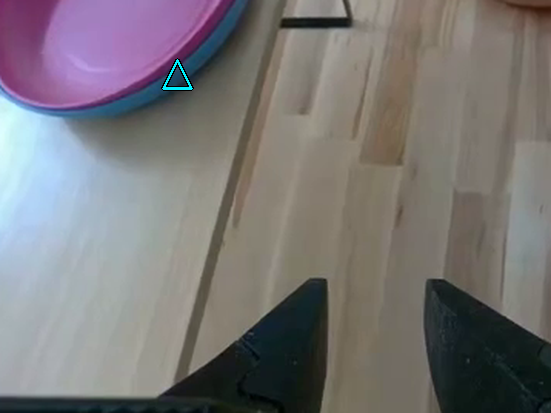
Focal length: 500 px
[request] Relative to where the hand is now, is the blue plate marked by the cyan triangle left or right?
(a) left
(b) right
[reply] a
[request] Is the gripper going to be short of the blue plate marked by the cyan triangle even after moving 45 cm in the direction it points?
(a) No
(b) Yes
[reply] a
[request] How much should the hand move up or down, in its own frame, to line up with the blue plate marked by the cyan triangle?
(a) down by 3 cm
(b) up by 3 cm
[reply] b
